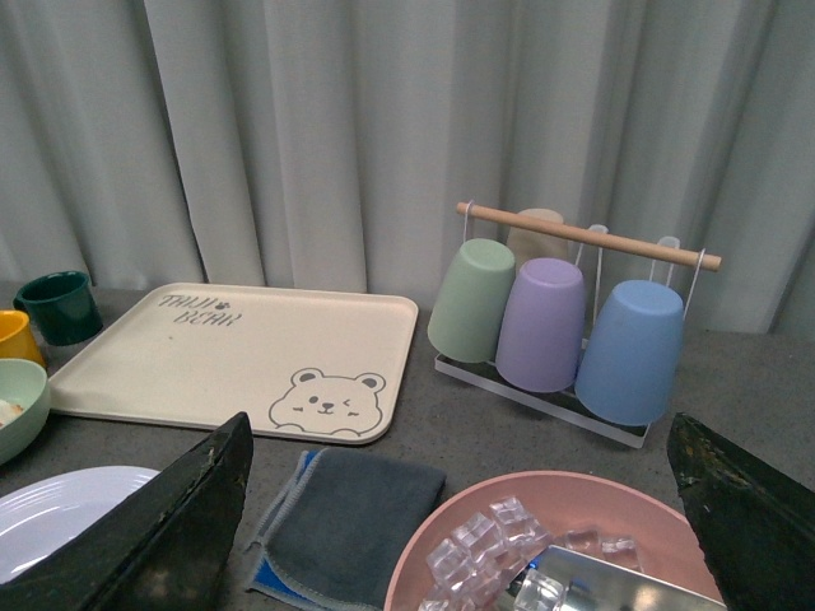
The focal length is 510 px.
On which side, left or right, of the fingers is the plate seen at (52, 509)?
a. left b. right
a
How far is it, along the gripper's heading, from the fingertips to the plate seen at (52, 509)?
a. 18.5 centimetres b. 12.7 centimetres
a
How big a vertical shift, in the gripper's own frame, aims the gripper at the plate seen at (52, 509)?
a. 26.1 centimetres up b. 26.1 centimetres down
b
